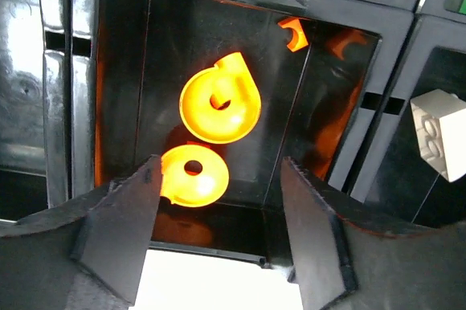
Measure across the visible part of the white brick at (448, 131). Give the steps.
Actual size ≈ 5.6 cm
Edge pixels: (442, 90), (456, 180)
Size in the image = sqrt((456 - 442)^2 + (180 - 90)^2) = 91 px
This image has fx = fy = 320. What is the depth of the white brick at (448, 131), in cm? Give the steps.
Distance from the camera = focal length * actual size / size in the image = 320 * 5.6 / 91 = 19.7 cm
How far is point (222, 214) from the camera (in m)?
0.23
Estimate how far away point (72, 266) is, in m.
0.07
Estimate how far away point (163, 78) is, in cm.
19.8
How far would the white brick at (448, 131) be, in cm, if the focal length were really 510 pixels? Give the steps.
Distance from the camera = focal length * actual size / size in the image = 510 * 5.6 / 91 = 31.4 cm
